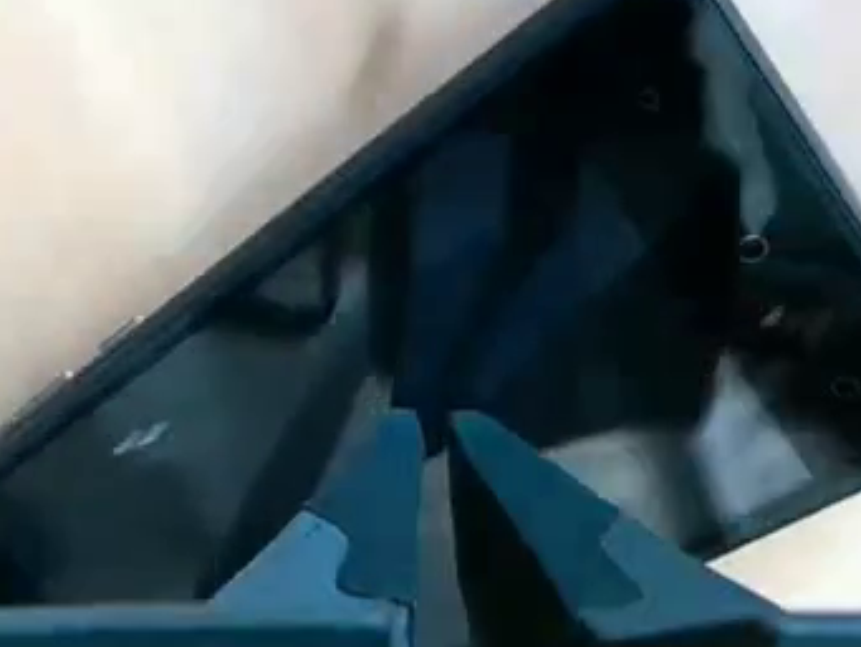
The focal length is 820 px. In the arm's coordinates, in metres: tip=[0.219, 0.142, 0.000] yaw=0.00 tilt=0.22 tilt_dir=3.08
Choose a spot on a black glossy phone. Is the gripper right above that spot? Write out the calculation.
Black glossy phone: at (450, 307)
Going straight down, the gripper lands at: (473, 403)
Gap right in the picture: about -0.002 m
Gap up in the picture: about 0.020 m
Picture right, in the arm's axes = (cos(yaw), sin(yaw)) = (cos(0.00), sin(0.00)) = (1.000, 0.000)
Picture up, in the arm's axes = (-sin(yaw), cos(yaw)) = (0.000, 1.000)
Move = gap right * picture right + gap up * picture up = -0.002 * (1.000, 0.000) + 0.020 * (0.000, 1.000) = (-0.002, 0.020) m
New position = tip + move = (0.219, 0.142) + (-0.002, 0.020) = (0.217, 0.162) m
Distance to move = sqrt((-0.002)^2 + 0.020^2) = 0.02010 m
Lined up (within 0.02 m)? 0.02010 >= 0.02, so no
